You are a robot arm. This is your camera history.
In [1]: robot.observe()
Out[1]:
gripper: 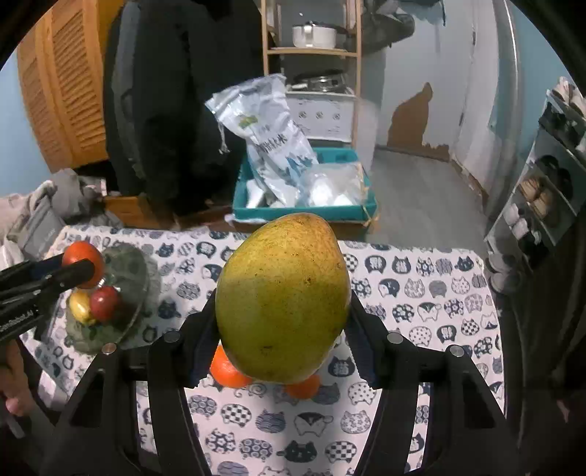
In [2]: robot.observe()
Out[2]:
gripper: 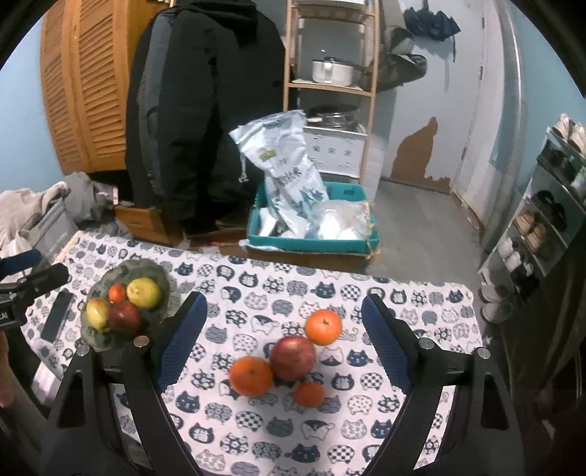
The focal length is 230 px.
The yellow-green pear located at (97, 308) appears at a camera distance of 0.32 m.
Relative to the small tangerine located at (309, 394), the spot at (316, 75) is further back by 0.36 m.
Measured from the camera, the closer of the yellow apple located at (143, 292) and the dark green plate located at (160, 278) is the yellow apple.
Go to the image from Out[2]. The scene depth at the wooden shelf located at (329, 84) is 0.62 m.
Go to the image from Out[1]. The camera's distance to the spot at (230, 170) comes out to 0.64 m.
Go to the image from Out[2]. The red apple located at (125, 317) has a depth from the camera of 0.31 m.
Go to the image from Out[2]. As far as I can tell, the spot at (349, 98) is 0.83 m from the camera.
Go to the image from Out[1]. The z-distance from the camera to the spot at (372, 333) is 0.08 m.
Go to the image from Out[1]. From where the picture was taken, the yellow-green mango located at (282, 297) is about 0.08 m away.
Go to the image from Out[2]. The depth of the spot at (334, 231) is 0.60 m.
